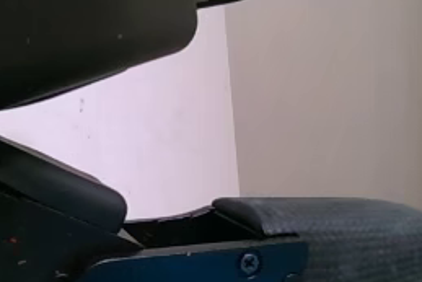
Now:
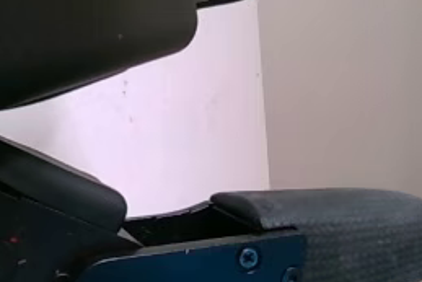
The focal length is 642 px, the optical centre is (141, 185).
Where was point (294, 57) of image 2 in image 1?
[264, 69]
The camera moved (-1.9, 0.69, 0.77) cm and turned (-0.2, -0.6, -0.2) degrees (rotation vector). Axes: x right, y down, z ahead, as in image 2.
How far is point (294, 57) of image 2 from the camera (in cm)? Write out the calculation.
Same point in image 1: (264, 69)
Lens distortion: small
Without the rotation = (264, 69) rotated by (0.2, 0.6, 0.2) degrees = (271, 67)
Shift in x = 271 − 294 = -23 px
Pixels from centre = 271 − 141 = 130 px
Depth = (focal length × move right − pixels from centre × move ahead) / shift = (642 × (-1.9) − 130 × 0.77) / (-23) = (-1219.8 − 100.1) / (-23) = -1319.9 / (-23) = 57.4 cm
